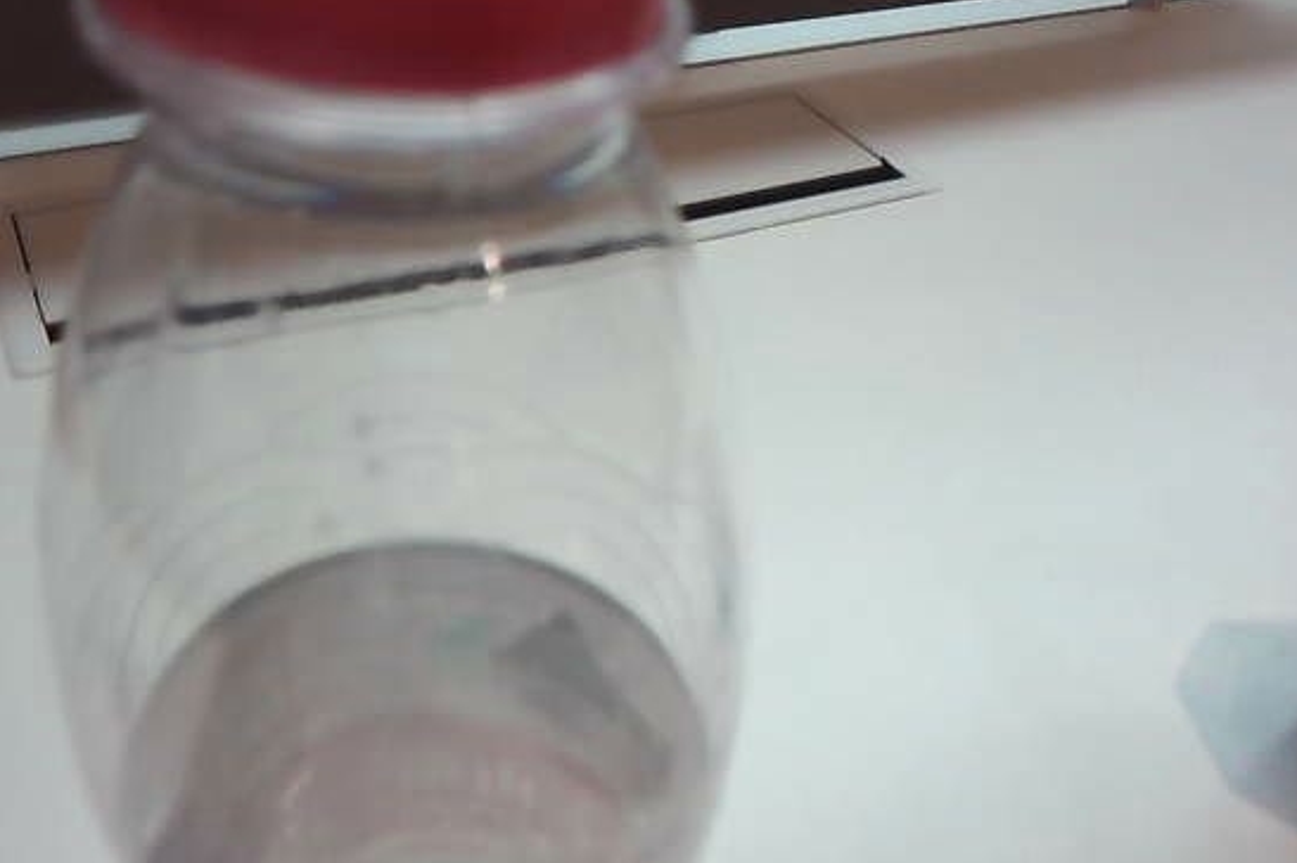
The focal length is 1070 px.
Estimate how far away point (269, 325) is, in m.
0.39
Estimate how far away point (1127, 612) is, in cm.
32.4
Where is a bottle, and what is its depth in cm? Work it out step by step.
Pixel: (399, 638)
Opposite edges: (41, 542), (733, 542)
Size in pixels = 733 - 41 = 692 px
Physical size ≈ 20.4 cm
Depth = focal length × physical size / size in pixels = 1070 × 20.4 / 692 = 31.5 cm
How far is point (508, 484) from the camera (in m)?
0.34
